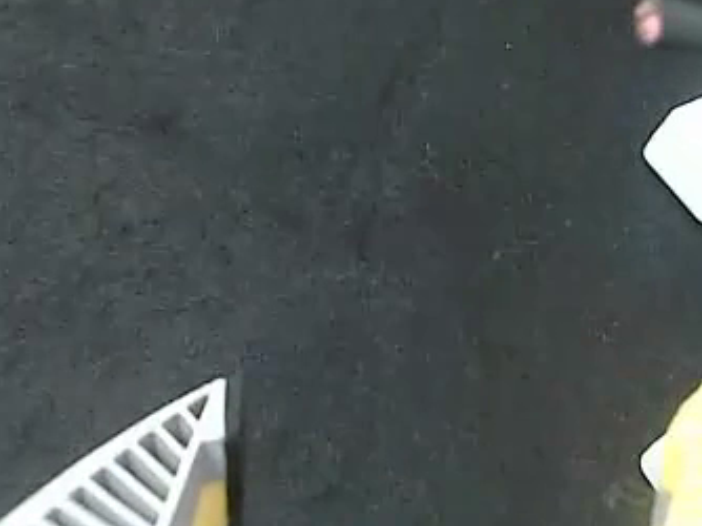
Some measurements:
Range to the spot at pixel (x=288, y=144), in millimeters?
264

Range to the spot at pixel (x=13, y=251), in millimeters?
235

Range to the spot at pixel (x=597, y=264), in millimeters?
261

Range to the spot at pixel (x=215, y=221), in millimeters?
248

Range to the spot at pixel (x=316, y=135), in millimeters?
267

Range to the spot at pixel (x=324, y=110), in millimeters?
272

